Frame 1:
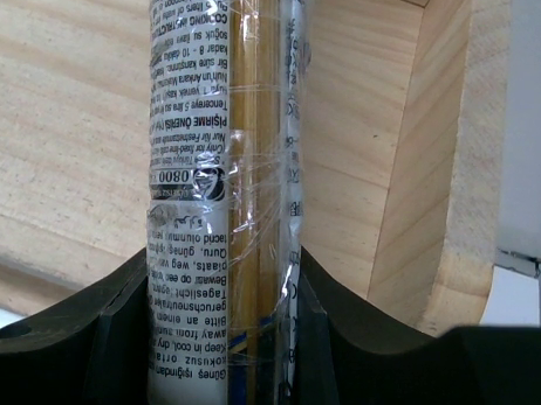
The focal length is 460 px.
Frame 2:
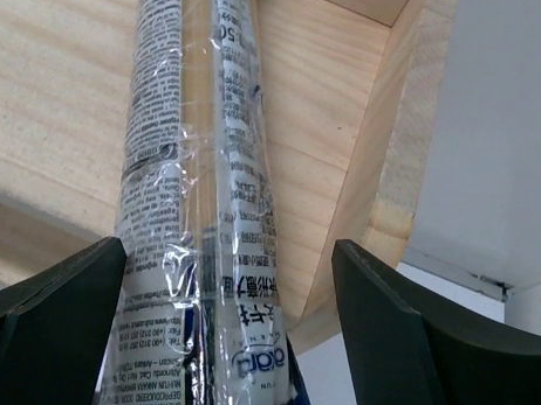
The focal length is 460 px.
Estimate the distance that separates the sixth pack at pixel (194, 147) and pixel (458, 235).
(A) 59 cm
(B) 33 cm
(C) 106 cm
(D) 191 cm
A
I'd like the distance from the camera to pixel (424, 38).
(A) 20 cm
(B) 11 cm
A
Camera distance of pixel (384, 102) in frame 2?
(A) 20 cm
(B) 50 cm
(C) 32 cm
A
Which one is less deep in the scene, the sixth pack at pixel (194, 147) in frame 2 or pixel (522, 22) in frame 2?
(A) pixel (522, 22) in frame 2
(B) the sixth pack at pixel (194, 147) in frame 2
B
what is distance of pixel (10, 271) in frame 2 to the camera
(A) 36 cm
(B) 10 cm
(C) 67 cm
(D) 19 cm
A
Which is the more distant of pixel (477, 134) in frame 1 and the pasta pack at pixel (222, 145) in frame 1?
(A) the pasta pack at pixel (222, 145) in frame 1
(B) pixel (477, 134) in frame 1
B
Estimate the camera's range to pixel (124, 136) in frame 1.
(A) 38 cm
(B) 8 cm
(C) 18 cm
C
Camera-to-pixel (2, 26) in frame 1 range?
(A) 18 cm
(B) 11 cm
A
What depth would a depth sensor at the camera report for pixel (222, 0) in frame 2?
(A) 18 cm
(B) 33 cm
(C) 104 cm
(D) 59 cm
A
